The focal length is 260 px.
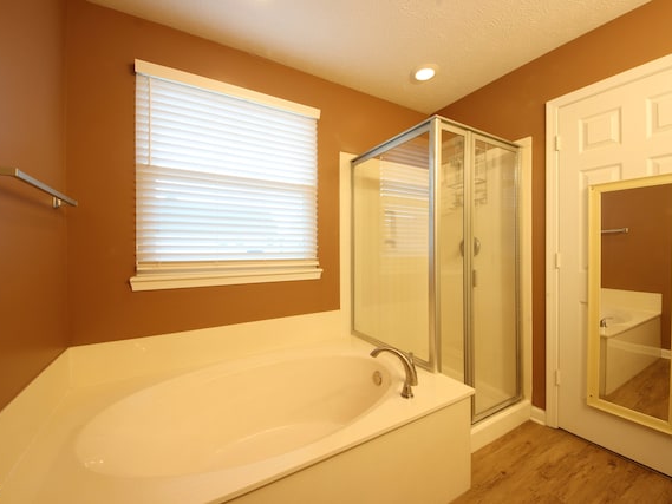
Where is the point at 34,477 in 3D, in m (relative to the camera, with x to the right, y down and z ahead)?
(-0.86, 0.65, 0.77)

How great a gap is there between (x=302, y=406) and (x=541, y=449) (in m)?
1.39

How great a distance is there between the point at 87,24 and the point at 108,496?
6.40ft

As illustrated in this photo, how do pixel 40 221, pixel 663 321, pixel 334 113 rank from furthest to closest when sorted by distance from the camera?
pixel 334 113
pixel 663 321
pixel 40 221

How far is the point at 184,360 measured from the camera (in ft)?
4.89

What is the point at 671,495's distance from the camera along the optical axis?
1.15 meters

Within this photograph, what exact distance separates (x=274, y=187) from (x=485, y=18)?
1.50 metres

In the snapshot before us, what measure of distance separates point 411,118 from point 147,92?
1.96 m

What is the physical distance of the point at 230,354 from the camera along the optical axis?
5.23 ft

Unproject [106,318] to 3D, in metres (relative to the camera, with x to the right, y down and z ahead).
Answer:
(-1.15, 0.33, 1.34)

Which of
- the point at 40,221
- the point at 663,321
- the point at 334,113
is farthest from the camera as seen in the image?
the point at 334,113

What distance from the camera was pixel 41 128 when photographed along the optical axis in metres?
1.06

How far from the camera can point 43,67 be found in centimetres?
107

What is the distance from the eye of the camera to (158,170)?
1414mm

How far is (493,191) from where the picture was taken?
1.72m

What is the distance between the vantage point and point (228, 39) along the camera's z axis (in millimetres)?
1550

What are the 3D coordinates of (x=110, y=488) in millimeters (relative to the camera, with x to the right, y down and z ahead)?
(-617, 648, 728)

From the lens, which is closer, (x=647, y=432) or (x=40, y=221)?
(x=40, y=221)

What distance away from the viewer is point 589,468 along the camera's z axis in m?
1.32

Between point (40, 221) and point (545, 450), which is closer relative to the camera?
point (40, 221)

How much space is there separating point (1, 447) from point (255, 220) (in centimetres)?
125

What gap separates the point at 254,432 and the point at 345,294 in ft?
3.33
